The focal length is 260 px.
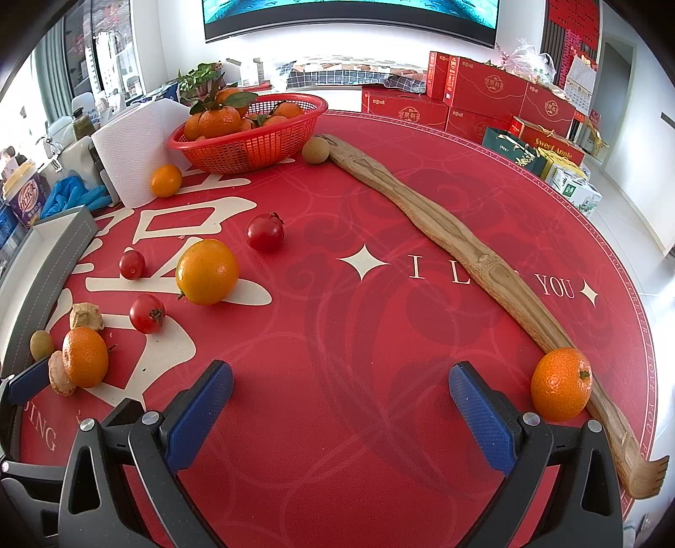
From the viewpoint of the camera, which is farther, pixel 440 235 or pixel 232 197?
pixel 232 197

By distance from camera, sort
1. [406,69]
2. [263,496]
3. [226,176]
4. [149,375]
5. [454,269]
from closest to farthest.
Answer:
[263,496] < [149,375] < [454,269] < [226,176] < [406,69]

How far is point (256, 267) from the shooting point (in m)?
0.149

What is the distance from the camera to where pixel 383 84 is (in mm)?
1053

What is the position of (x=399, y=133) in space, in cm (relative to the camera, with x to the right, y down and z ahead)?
(7.5, -19.6, 28.2)

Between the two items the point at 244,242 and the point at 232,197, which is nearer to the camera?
the point at 244,242

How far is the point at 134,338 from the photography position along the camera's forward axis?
118 millimetres

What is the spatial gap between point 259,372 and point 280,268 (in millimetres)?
62

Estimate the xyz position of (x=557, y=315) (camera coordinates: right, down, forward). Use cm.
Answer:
(14.4, 1.8, 12.7)

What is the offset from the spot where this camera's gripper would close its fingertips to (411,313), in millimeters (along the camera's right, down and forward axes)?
(36, -24, 2)

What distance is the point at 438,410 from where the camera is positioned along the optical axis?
0.101 metres

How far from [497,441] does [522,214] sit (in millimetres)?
211

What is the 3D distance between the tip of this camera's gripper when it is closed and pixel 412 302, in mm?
48

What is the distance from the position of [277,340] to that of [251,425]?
0.043 metres

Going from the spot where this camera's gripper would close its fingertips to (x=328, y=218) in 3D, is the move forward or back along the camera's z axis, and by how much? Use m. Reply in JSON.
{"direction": "forward", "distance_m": 0.046}

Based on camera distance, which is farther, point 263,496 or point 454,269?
point 454,269

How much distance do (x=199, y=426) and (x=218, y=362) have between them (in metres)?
0.032

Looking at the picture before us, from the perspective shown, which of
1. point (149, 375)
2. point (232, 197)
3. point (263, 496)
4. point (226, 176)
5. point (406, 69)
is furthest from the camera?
point (406, 69)

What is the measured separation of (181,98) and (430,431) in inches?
77.83

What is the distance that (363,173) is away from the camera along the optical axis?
198mm

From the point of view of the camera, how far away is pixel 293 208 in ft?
0.598

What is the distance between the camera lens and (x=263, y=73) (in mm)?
1155

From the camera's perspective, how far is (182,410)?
6.7cm

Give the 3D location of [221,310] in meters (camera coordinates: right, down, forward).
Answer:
(-0.065, 0.012, 0.131)

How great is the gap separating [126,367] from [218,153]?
176 millimetres

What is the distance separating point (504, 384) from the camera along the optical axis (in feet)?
0.345

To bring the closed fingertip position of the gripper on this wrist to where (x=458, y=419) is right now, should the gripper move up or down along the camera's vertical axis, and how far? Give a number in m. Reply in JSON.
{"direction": "down", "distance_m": 0.022}
